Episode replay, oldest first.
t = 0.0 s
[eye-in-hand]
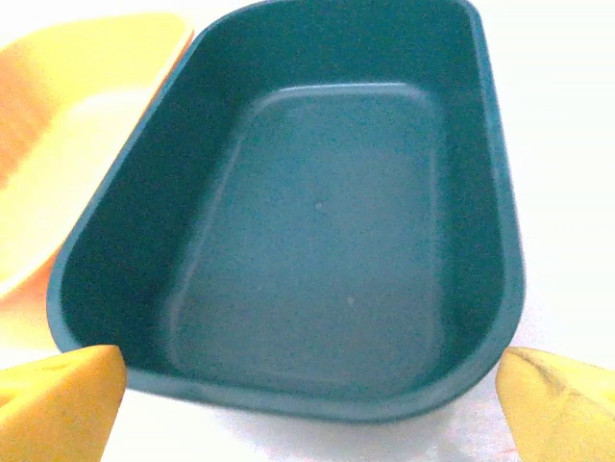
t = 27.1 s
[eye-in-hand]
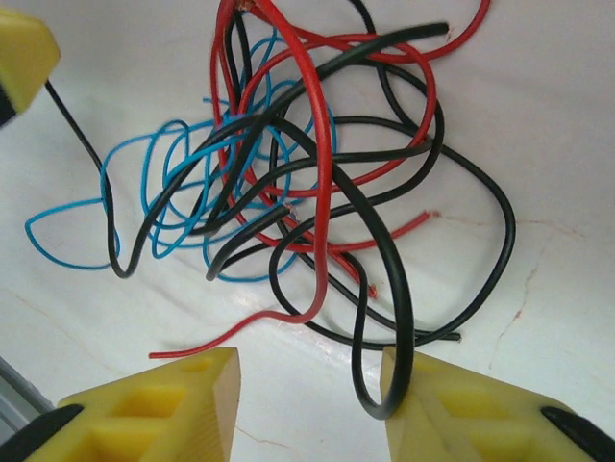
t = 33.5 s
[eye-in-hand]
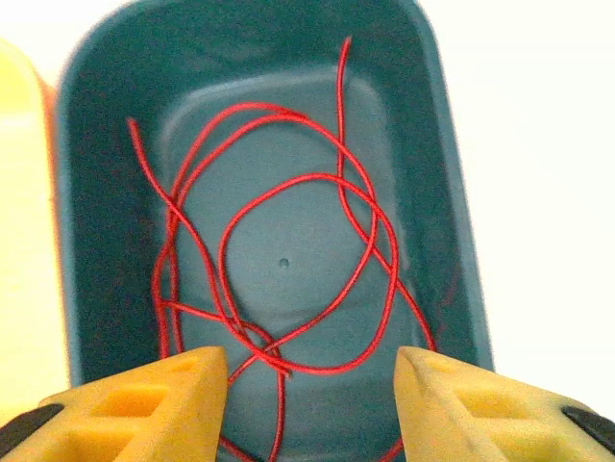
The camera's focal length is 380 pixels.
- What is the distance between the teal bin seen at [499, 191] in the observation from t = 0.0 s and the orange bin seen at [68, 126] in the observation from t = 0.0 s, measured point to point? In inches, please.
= 12.9
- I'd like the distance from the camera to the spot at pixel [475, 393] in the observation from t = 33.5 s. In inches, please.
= 2.8
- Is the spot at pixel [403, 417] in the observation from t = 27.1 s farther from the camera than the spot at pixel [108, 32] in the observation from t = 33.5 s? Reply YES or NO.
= NO
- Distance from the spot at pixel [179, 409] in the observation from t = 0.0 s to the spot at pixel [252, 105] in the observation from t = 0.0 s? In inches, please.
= 8.0
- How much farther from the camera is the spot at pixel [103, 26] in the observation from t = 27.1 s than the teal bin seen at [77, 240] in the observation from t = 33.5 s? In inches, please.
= 2.3
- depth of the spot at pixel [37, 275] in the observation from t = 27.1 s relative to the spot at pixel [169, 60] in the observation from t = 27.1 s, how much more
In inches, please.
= 2.2
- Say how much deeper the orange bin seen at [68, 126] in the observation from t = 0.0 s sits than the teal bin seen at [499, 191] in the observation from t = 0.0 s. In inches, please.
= 7.3
